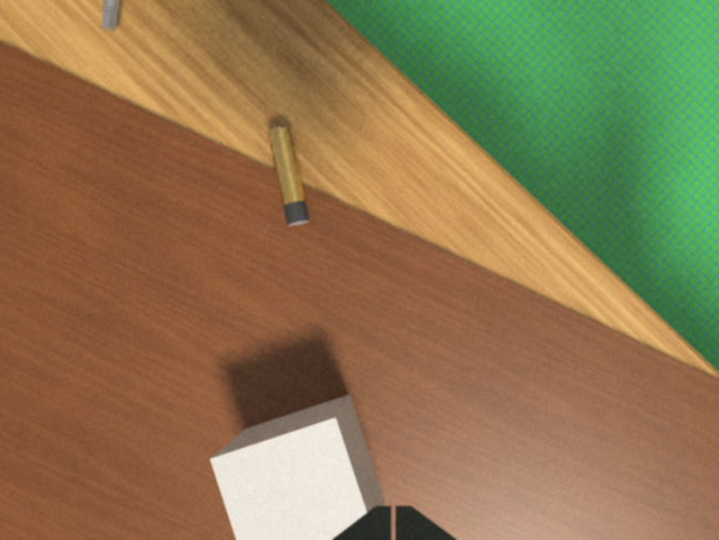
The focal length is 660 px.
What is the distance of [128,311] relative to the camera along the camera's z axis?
318 mm

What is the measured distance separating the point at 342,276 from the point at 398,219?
0.04 meters

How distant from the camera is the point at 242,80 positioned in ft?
1.04

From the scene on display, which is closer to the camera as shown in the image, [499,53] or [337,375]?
[337,375]

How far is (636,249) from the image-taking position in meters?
1.00

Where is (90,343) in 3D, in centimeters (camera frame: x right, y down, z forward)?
(-12.7, 3.5, 31.9)

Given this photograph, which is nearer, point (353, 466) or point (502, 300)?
point (353, 466)

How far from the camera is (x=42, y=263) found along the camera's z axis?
32.2 cm

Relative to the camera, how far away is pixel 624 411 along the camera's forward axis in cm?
29.7

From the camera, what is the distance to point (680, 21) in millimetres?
995

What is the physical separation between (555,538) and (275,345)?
0.15 metres

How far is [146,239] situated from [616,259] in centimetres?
84.1

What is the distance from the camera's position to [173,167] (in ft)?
1.04

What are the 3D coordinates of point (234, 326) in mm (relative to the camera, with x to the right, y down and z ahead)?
(-58, 26, 313)

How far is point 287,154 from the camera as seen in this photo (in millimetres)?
302

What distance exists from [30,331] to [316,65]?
184 mm
